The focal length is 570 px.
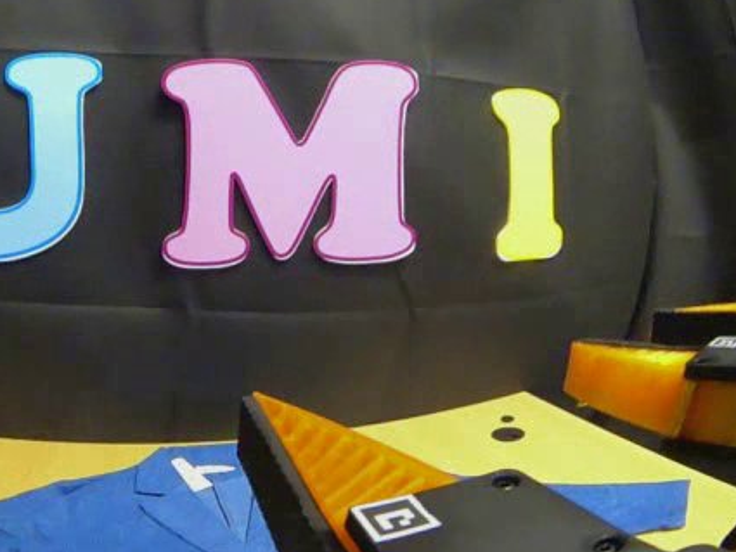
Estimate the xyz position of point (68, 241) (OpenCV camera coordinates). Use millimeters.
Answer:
(-370, -43, 614)

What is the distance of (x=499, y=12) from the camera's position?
0.763 metres

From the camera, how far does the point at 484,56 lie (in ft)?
2.521

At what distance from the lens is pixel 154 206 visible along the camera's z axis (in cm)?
64.5

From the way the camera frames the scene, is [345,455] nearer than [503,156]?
Yes

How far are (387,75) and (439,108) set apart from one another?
97 mm

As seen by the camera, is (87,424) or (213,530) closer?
(213,530)

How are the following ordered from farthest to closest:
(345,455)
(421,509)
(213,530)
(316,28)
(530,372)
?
(530,372), (316,28), (213,530), (345,455), (421,509)

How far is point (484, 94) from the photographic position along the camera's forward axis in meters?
0.781

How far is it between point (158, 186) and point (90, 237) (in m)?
0.115

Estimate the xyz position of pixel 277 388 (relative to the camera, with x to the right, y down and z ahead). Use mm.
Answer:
(-120, 186, 795)

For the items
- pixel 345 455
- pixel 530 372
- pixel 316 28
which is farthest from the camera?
pixel 530 372

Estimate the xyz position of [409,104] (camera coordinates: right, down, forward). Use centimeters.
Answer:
(7.0, -25.7, 74.1)

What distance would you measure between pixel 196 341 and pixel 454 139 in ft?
1.571

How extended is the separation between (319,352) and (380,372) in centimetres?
11.5

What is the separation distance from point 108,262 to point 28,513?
372 mm

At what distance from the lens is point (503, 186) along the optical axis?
0.831 m

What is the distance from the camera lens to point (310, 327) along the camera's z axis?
30.74 inches

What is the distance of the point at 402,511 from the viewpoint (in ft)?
0.310

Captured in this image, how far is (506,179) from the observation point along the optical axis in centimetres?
83.0

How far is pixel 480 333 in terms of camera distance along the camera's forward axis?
89.5cm

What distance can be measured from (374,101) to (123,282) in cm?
43.0
